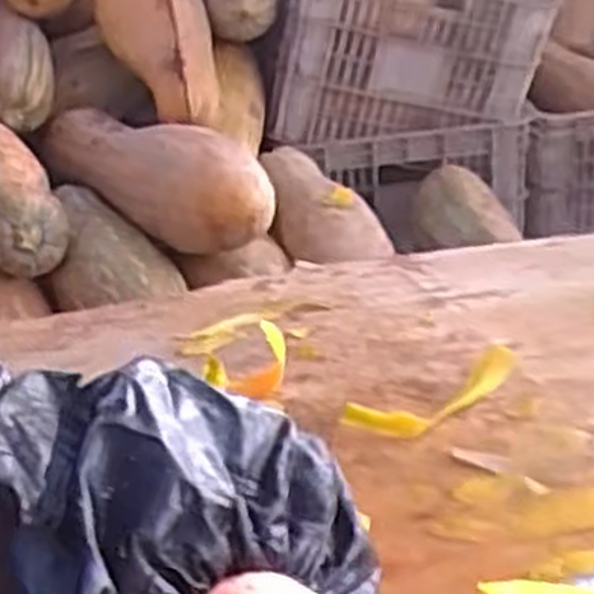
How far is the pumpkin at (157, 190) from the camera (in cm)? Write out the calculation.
Edge pixels: (58, 114), (266, 234)
Actual size ≈ 28.8 cm
Size in the image = sqrt((266 - 58)^2 + (234 - 114)^2) = 240 px
Focal length ≈ 1090 px
Depth = focal length * actual size / size in the image = 1090 * 28.8 / 240 = 130.8 cm
